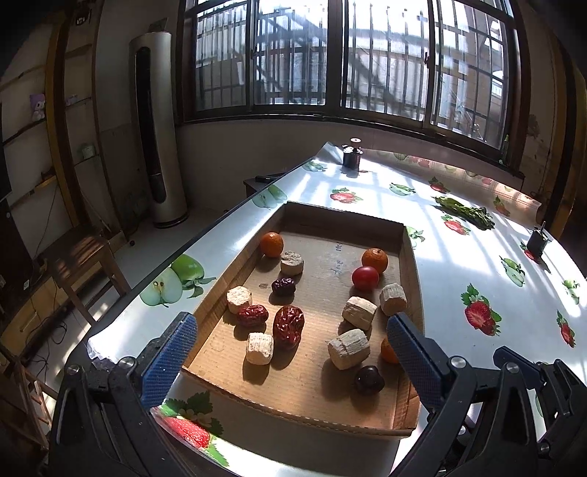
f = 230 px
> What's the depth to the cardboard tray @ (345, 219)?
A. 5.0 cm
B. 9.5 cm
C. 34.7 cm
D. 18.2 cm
C
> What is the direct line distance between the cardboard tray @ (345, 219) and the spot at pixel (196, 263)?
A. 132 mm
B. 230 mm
B
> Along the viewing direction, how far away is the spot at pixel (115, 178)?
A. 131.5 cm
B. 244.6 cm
A
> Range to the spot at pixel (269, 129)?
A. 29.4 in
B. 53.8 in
B
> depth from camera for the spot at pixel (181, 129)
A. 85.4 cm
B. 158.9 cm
B
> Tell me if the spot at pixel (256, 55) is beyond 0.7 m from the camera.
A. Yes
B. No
A
